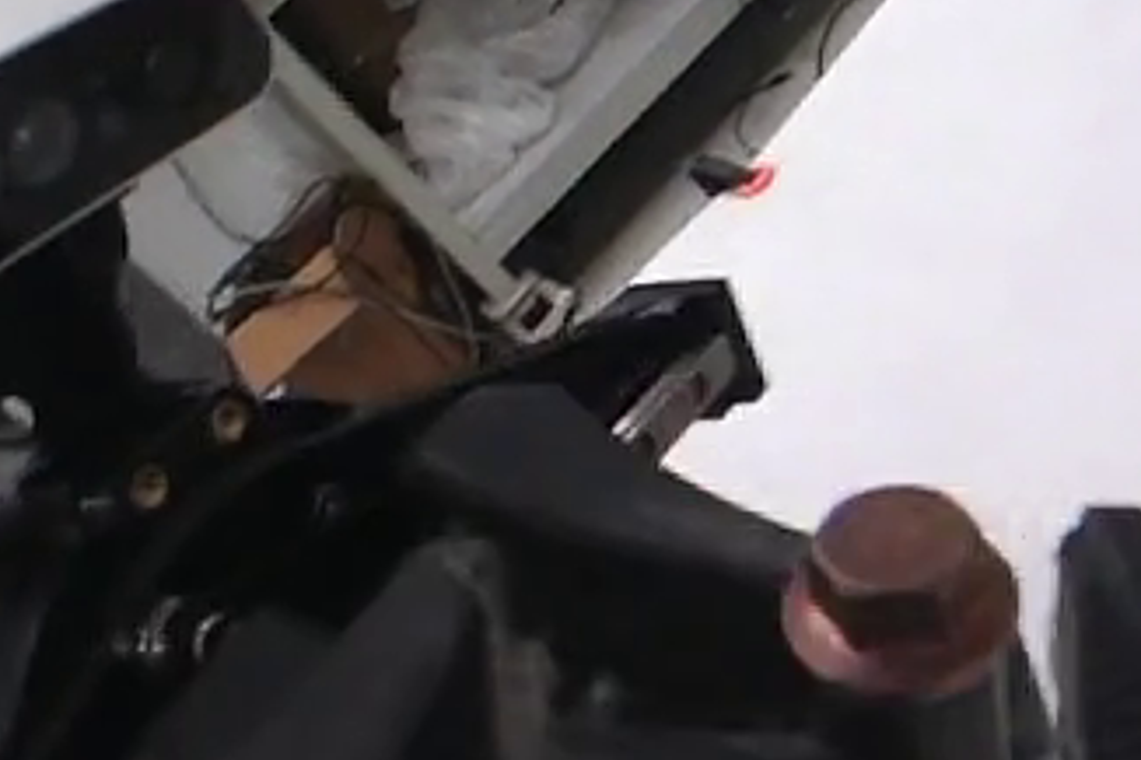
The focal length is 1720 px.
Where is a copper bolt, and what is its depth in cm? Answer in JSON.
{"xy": [897, 604], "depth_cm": 15.2}
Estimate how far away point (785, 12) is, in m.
3.16
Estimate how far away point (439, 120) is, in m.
2.95
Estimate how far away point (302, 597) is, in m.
0.20
